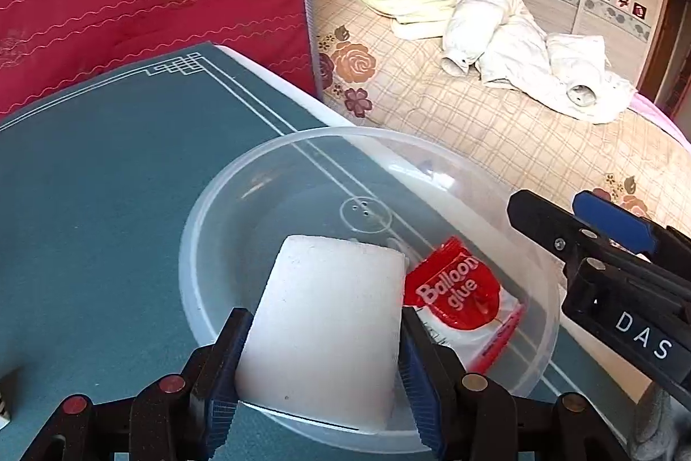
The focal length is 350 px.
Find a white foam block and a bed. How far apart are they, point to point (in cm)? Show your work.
White foam block: at (323, 326), depth: about 9.9 cm
Bed: at (493, 122), depth: about 79.2 cm
Gap in the image plane: about 52.0 cm
Depth gap = 79.2 - 9.9 = 69.3 cm
Total distance = sqrt(gap in the image plane^2 + depth gap^2) = sqrt(52.0^2 + 69.3^2) = 86.6 cm
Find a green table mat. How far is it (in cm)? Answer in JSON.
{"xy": [68, 195], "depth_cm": 23.3}
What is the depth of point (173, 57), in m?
0.426
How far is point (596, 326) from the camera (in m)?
0.078
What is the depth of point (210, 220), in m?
0.193
